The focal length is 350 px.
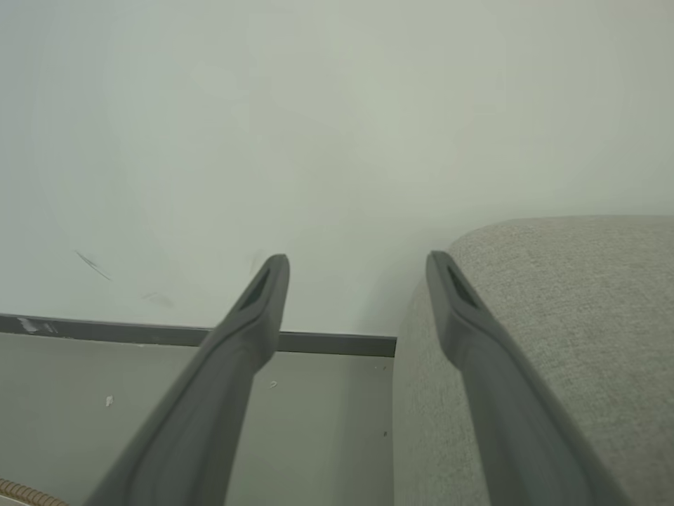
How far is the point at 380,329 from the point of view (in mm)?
525

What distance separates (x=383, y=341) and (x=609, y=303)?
1.277 feet

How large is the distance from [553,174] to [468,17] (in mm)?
175

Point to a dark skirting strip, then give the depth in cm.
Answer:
[100,329], 59.5 cm

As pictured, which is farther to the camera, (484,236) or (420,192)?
(420,192)

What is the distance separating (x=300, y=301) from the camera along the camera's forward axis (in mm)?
506

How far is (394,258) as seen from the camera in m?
0.44

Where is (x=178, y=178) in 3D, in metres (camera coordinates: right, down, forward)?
(-0.184, -0.086, 0.406)

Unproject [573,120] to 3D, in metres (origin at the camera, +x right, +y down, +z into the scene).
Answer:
(0.220, -0.123, 0.317)

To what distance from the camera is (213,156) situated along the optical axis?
383mm

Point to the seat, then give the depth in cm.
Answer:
(626, 315), 16.4 cm

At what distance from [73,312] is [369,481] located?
0.54 meters

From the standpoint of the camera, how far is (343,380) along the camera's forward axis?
0.53 m

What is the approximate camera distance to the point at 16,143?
0.40 meters

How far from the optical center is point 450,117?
32.9 centimetres

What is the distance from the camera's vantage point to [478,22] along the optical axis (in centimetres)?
28.1

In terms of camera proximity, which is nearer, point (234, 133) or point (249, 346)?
point (249, 346)

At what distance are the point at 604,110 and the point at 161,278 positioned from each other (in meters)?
0.56

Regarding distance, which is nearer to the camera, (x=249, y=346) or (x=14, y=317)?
(x=249, y=346)
